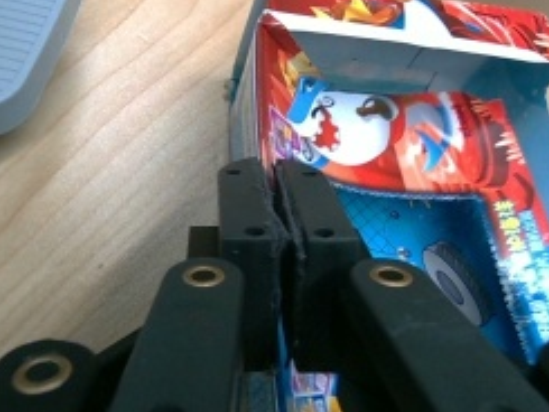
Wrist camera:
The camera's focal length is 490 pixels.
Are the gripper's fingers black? Yes, they are black
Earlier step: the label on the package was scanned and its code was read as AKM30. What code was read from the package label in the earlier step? AKM30
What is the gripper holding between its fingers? Nothing that can be seen
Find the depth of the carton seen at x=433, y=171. From the viewpoint of this photo, the carton seen at x=433, y=171 is 14.1 centimetres away.
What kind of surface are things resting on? They are on a light wood-grain surface, like a tabletop.
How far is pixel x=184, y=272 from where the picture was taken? The camera is separated from pixel x=184, y=272 by 7.4 centimetres.
